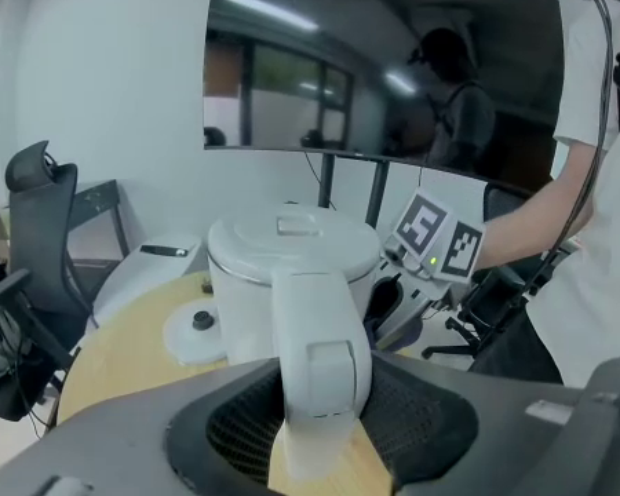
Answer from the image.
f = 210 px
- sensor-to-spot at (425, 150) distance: 52.6 cm.
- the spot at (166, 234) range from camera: 103.8 cm.
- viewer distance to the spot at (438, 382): 6.3 cm.
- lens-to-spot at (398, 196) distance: 102.5 cm.
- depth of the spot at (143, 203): 97.4 cm.
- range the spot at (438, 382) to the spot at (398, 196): 109.8 cm.
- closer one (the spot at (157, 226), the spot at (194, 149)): The spot at (194, 149).
